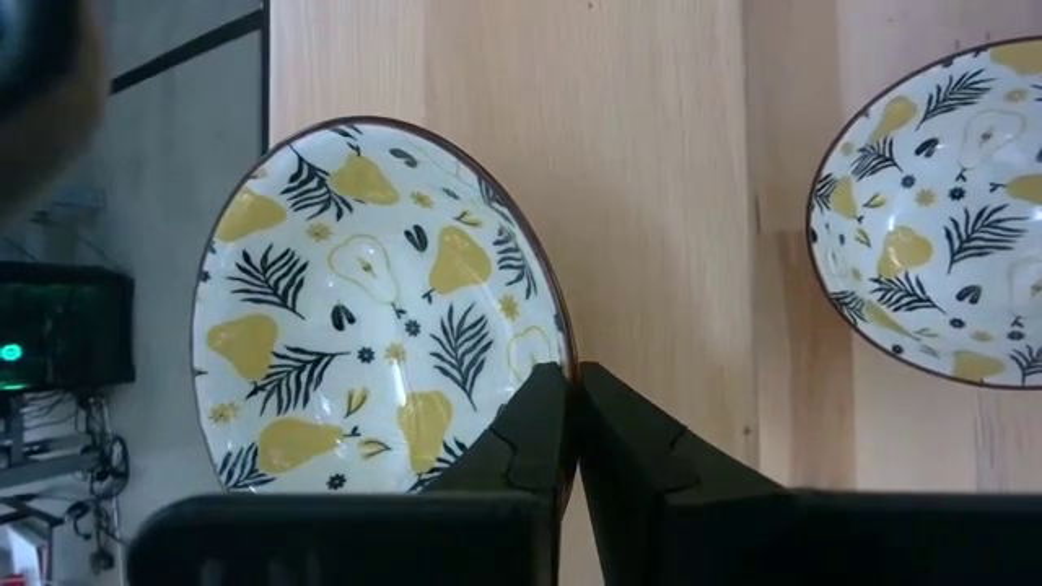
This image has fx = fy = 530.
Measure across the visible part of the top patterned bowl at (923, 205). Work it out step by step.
Actual size ≈ 11.2 cm
Edges: (924, 67), (924, 370)
Size in the image = 370 - 67 = 303 px
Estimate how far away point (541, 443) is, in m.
0.070
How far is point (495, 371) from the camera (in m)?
0.137
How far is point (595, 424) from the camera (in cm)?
8.5
